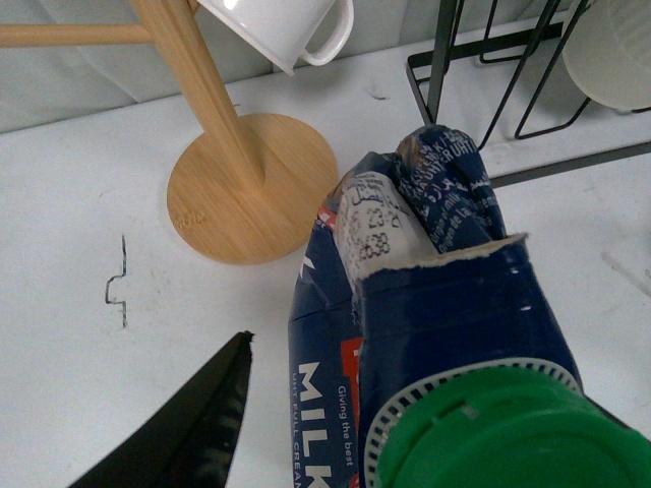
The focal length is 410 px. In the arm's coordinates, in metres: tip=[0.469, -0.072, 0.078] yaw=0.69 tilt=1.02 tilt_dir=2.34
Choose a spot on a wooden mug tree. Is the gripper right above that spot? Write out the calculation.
Wooden mug tree: at (249, 187)
Going straight down, the gripper lands at: (360, 335)
Gap right in the picture ≈ -0.076 m
Gap up in the picture ≈ 0.143 m
Picture right, in the arm's axes = (cos(yaw), sin(yaw)) = (cos(0.69), sin(0.69)) = (0.771, 0.637)
Picture up, in the arm's axes = (-sin(yaw), cos(yaw)) = (-0.637, 0.771)
Move = gap right × picture right + gap up × picture up = -0.076 × (0.771, 0.637) + 0.143 × (-0.637, 0.771) = (-0.150, 0.062) m
New position = tip + move = (0.469, -0.072) + (-0.150, 0.062) = (0.319, -0.010) m
Distance to move = √((-0.150)² + 0.062²) = 0.162 m
Lined up (within 0.02 m)? 0.162 ≥ 0.02, so no
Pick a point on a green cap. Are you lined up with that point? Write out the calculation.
Green cap: at (509, 432)
Going straight down, the gripper lands at: (360, 335)
Gap right in the picture ≈ 0.016 m
Gap up in the picture ≈ -0.026 m
Picture right, in the arm's axes = (cos(yaw), sin(yaw)) = (cos(0.69), sin(0.69)) = (0.771, 0.637)
Picture up, in the arm's axes = (-sin(yaw), cos(yaw)) = (-0.637, 0.771)
Move = gap right × picture right + gap up × picture up = 0.016 × (0.771, 0.637) + (-0.026) × (-0.637, 0.771) = (0.029, -0.010) m
New position = tip + move = (0.469, -0.072) + (0.029, -0.010) = (0.498, -0.082) m
Distance to move = √(0.029² + (-0.010)²) = 0.031 m
Lined up (within 0.02 m)? 0.031 ≥ 0.02, so no
